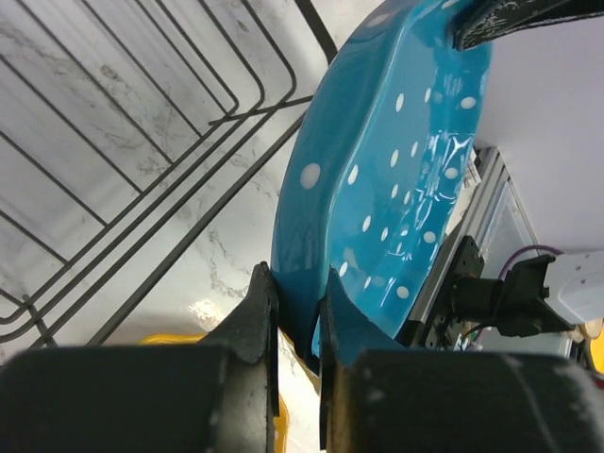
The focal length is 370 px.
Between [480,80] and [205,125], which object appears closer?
[480,80]

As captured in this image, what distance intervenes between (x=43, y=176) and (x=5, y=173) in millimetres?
18

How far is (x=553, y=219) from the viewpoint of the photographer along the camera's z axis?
0.733 m

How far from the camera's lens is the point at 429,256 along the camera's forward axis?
0.824 feet

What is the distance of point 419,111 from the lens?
0.203m

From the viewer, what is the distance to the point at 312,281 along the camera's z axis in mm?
106

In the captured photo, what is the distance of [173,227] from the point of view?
276 mm

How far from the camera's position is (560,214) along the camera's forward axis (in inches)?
28.31

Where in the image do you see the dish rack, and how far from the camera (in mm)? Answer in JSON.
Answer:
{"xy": [229, 94], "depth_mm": 312}

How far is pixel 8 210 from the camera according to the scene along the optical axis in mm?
213

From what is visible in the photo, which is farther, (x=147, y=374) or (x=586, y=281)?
(x=586, y=281)

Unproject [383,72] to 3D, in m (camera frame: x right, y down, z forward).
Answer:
(0.022, -0.045, 0.107)

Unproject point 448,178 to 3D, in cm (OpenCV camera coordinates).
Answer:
(9.4, -3.3, 24.5)

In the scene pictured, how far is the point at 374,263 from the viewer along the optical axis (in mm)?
222

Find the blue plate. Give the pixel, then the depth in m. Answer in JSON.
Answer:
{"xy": [396, 142], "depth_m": 0.194}

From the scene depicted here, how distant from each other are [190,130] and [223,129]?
29mm

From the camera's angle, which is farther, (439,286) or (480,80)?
(439,286)

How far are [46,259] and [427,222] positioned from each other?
244 mm

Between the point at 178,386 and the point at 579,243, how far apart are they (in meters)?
0.912
